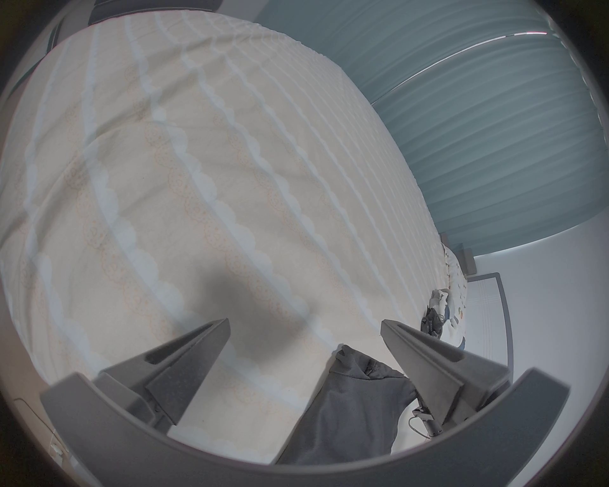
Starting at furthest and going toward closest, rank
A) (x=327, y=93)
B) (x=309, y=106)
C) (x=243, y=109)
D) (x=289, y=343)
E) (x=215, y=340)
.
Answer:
(x=327, y=93)
(x=309, y=106)
(x=243, y=109)
(x=289, y=343)
(x=215, y=340)

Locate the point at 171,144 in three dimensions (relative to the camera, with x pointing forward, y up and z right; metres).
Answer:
(0.112, 0.092, -0.122)

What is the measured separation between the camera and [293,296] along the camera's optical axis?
16.2 cm

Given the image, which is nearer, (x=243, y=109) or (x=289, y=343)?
(x=289, y=343)

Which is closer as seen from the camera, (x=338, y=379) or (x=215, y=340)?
(x=215, y=340)

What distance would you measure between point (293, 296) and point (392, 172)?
60.9cm

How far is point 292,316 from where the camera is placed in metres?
0.155

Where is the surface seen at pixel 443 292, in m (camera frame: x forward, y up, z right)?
(0.539, -0.204, 0.581)

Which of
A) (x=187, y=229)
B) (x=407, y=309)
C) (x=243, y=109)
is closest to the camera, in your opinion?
(x=187, y=229)

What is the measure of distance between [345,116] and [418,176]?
3.849 feet

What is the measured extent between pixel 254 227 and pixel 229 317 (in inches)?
3.27

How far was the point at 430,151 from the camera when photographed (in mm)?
996

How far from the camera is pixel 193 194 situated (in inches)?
4.75

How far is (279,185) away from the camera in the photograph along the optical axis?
0.602 feet

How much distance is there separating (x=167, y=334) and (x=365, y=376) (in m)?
0.222

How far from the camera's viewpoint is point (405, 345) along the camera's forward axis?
64 millimetres

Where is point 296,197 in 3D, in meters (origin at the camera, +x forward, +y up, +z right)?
(0.196, 0.056, -0.009)

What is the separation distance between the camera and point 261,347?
0.129 meters

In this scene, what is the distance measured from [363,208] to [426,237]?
0.600 meters

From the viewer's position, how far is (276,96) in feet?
0.732

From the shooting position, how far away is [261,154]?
6.96 inches

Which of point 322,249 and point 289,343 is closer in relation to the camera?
point 289,343

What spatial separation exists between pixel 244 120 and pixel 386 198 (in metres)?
0.379
